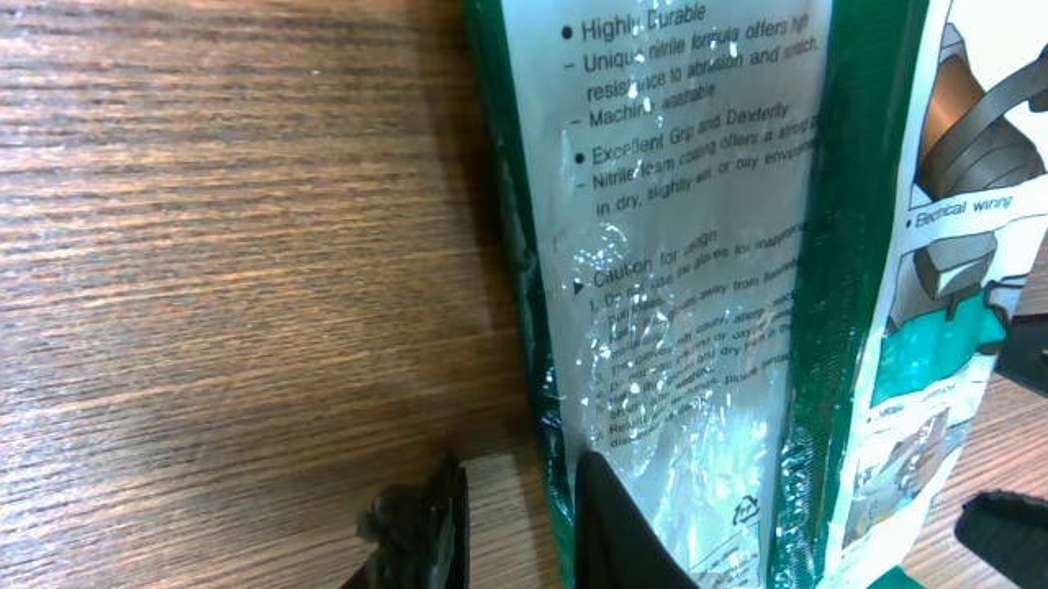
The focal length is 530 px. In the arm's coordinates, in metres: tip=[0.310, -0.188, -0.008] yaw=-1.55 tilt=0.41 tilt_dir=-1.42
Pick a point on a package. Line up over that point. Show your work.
Package: at (708, 125)
Going straight down, the gripper lands at: (508, 462)
Error right in the picture ≈ 0.028 m
Error up in the picture ≈ 0.061 m
Picture right, in the arm's axes = (cos(yaw), sin(yaw)) = (cos(-1.55), sin(-1.55)) = (0.021, -1.000)
Picture up, in the arm's axes = (-sin(yaw), cos(yaw)) = (1.000, 0.021)
Move = error right × picture right + error up × picture up = 0.028 × (0.021, -1.000) + 0.061 × (1.000, 0.021) = (0.062, -0.027) m
Target = tip + move = (0.310, -0.188) + (0.062, -0.027) = (0.372, -0.215) m
Length of the move = √(0.062² + (-0.027)²) = 0.068 m
Already lined up (within 0.02 m)? 0.068 ≥ 0.02, so no
